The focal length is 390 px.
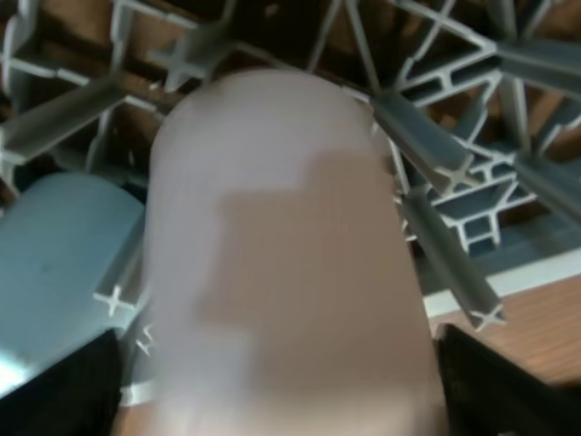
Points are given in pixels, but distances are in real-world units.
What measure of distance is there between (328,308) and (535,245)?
0.170 m

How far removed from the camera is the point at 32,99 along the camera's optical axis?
169mm

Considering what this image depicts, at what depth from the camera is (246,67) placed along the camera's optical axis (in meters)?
0.166

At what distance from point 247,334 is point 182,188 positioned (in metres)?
0.044

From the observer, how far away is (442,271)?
0.516 feet

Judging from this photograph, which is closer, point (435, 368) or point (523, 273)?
point (435, 368)

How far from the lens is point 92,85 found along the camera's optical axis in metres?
0.146

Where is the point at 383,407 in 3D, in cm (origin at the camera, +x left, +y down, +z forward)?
(-1.7, 3.5, 7.4)

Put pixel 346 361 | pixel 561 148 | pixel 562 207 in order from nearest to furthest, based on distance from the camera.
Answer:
pixel 346 361 → pixel 562 207 → pixel 561 148

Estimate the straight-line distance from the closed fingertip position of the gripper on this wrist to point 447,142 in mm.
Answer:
76

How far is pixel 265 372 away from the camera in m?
0.073

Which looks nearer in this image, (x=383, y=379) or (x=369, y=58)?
(x=383, y=379)

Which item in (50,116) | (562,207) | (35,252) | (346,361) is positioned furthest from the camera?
(562,207)

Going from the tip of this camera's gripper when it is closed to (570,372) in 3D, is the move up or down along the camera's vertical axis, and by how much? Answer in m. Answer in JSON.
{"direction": "down", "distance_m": 0.073}

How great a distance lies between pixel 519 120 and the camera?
0.176 m

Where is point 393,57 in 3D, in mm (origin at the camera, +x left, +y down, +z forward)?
(-44, -69, 169)

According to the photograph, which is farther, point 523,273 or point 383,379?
point 523,273

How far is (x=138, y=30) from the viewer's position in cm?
15.9

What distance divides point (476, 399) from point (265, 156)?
0.070m

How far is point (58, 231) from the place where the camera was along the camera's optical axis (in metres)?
0.148

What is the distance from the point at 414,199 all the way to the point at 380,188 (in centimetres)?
8.7

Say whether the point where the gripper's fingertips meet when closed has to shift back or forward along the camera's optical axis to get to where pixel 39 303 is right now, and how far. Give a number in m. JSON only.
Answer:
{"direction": "forward", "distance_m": 0.033}

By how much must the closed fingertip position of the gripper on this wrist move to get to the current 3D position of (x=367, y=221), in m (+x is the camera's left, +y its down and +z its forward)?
(-0.023, -0.034, 0.003)

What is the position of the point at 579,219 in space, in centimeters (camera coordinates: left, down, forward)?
(-10.8, 0.1, 15.1)

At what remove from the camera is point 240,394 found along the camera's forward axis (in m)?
0.072

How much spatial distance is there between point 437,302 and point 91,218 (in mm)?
169

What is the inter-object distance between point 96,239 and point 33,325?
0.041m
